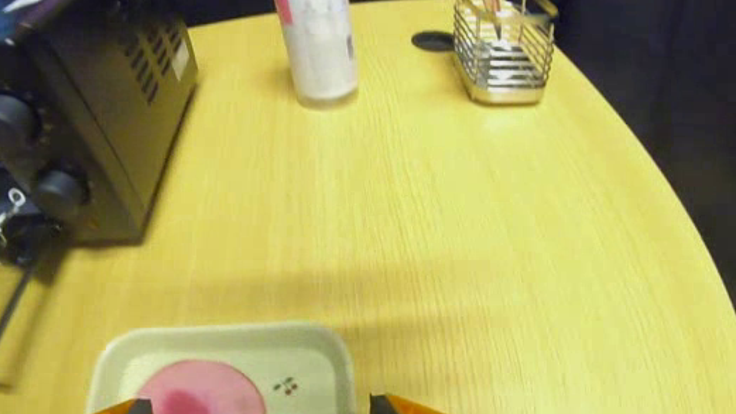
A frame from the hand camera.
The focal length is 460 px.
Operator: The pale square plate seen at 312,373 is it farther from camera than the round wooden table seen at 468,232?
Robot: No
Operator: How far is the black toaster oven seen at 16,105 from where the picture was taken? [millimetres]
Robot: 190 mm
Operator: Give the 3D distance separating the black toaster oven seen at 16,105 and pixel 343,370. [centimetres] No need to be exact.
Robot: 24 cm
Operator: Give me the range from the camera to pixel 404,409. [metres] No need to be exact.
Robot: 0.13 m
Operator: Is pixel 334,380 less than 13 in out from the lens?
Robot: Yes
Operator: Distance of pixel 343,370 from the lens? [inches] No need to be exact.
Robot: 9 in
